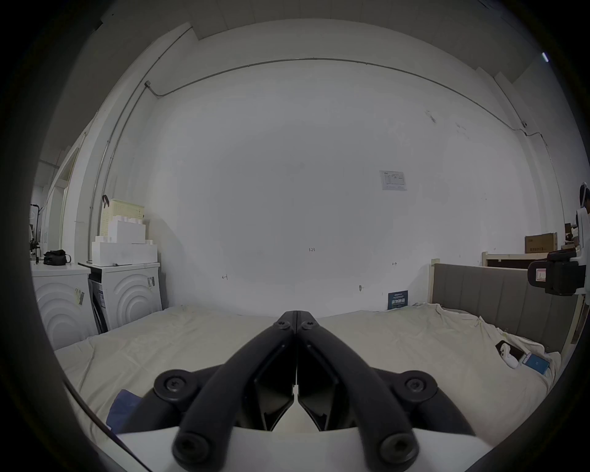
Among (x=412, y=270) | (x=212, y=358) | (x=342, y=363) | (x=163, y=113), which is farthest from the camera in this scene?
(x=163, y=113)

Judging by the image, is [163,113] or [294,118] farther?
[163,113]

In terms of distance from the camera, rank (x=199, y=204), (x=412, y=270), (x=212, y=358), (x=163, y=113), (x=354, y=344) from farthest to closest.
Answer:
(x=163, y=113) → (x=199, y=204) → (x=412, y=270) → (x=354, y=344) → (x=212, y=358)

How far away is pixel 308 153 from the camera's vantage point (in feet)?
4.044

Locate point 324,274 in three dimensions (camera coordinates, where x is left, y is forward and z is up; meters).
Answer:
(-0.196, 1.157, -0.257)

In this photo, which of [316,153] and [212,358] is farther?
[316,153]

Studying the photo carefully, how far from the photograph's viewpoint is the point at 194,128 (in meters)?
1.337

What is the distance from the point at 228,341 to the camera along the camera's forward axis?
701 millimetres

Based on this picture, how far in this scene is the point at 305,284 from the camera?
3.801 feet

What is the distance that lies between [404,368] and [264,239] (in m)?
1.088

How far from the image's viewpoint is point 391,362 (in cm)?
48.2

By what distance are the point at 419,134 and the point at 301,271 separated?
164.6cm

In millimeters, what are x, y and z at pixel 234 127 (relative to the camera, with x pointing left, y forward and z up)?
(547, 1296, 978)

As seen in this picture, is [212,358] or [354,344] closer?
[212,358]

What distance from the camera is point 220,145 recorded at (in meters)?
1.290

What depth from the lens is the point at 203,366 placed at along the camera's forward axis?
47.9 cm

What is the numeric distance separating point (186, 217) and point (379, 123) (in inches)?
72.50

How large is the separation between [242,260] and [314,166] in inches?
34.16

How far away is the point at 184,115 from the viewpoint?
1.369 metres

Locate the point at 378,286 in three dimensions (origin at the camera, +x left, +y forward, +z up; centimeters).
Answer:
(-58.9, 112.4, -35.5)

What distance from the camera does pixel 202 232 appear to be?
4.069 feet

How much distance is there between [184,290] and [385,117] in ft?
7.637

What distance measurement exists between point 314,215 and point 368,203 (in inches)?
15.90
